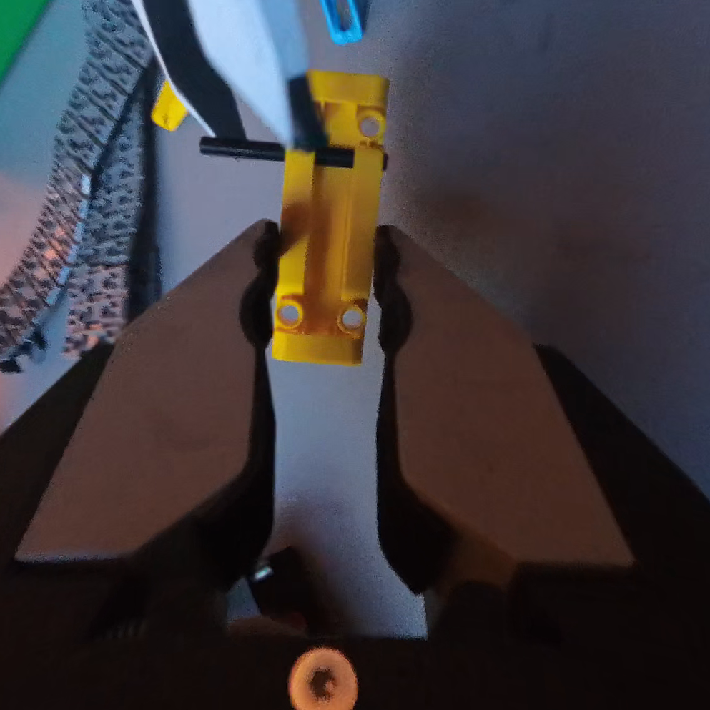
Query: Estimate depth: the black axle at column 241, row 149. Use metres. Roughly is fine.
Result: 0.14m
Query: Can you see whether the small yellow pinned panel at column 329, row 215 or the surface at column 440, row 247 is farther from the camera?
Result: the surface at column 440, row 247
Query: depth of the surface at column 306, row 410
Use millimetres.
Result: 191mm
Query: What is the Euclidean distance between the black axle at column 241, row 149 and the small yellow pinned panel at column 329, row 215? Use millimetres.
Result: 27mm
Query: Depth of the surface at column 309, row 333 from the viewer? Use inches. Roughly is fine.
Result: 6in
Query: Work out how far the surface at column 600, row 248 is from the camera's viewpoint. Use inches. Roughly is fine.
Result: 6in
